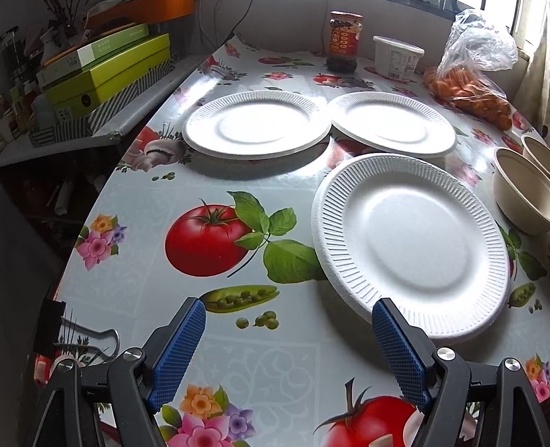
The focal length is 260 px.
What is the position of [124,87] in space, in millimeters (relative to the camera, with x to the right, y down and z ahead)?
(-287, -259, 377)

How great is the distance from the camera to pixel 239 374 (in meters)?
0.129

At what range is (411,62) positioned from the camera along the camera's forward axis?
419 millimetres

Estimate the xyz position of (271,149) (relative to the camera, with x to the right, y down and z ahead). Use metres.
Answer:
(-0.004, -0.074, 0.248)

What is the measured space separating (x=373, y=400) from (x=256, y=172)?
0.209m

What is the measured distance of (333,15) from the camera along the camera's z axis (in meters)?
0.377

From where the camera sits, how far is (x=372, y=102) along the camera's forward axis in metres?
0.336

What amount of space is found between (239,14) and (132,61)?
1.195 feet

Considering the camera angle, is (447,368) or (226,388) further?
(226,388)

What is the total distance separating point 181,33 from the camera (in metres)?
0.549

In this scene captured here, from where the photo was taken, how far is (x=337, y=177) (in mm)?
203

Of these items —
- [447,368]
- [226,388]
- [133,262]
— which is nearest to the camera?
[447,368]

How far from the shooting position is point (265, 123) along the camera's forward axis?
0.984 feet

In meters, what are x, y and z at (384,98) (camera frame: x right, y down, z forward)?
(0.167, -0.195, 0.339)

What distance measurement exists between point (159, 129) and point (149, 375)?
0.994 ft

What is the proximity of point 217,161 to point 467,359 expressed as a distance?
0.279m

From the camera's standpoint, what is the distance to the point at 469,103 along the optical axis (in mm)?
377

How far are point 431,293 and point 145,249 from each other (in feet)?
0.715

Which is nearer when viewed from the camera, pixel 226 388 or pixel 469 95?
pixel 226 388

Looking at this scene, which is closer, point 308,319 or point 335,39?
point 308,319

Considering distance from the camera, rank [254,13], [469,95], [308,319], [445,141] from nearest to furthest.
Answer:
[308,319]
[445,141]
[469,95]
[254,13]

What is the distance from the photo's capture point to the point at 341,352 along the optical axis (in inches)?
5.35

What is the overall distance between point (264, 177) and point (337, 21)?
405 mm
